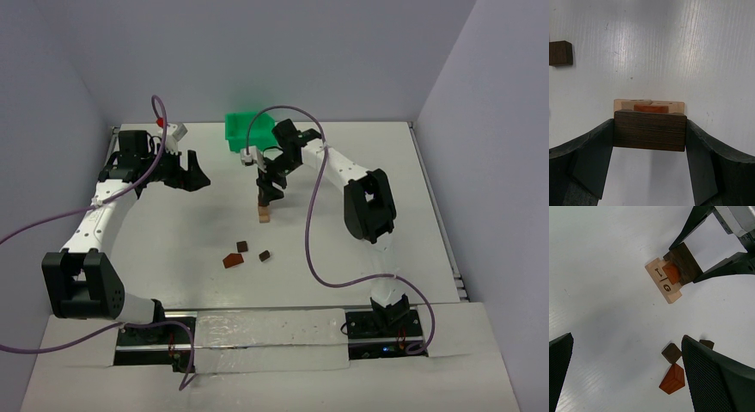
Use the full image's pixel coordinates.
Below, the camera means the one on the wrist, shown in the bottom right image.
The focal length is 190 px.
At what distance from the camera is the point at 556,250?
11.83 inches

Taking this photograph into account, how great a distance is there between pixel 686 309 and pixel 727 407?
33.4 cm

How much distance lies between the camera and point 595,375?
0.31m

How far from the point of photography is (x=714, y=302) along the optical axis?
1.447ft

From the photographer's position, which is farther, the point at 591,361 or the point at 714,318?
the point at 714,318

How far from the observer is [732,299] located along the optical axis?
1.530 feet

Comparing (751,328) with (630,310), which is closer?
(630,310)

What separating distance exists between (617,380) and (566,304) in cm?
15.9

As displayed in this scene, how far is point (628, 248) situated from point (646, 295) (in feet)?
0.31

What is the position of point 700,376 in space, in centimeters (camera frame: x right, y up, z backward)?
(2.7, -3.8, -10.7)

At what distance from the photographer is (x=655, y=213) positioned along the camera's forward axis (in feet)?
1.29

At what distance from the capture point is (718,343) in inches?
17.17

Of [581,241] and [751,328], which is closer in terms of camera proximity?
[581,241]

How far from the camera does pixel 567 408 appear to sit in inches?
11.30

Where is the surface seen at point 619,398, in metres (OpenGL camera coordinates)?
(-0.058, -0.160, -0.326)

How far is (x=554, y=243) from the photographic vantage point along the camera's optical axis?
0.30 meters

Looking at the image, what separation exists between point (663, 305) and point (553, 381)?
29.0cm
